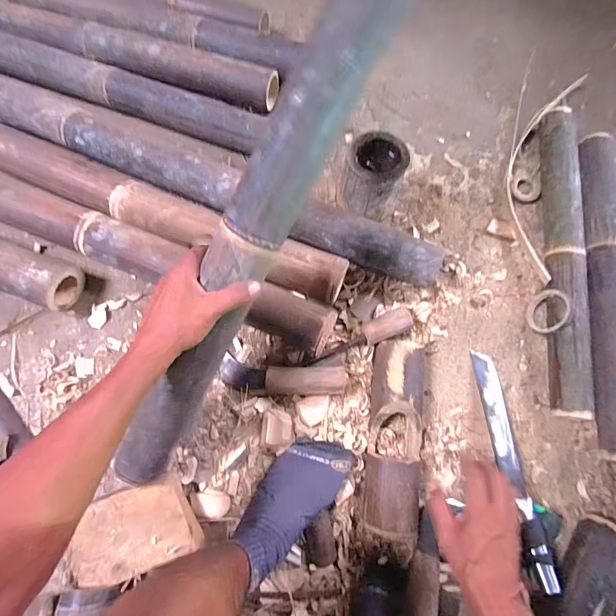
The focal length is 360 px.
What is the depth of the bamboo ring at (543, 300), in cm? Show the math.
Opposite edges: (548, 288), (548, 335)
Actual size: about 7.8 cm
Size in pixels = 335 - 288 = 47 px
Depth = focal length * actual size / size in pixels = 360 * 7.8 / 47 = 59.7 cm
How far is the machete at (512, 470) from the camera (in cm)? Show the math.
Opposite edges: (484, 355), (550, 596)
Actual size: about 37.8 cm
Size in pixels = sqrt((550 - 484)^2 + (596 - 355)^2) = 250 px
Depth = focal length * actual size / size in pixels = 360 * 37.8 / 250 = 54.4 cm
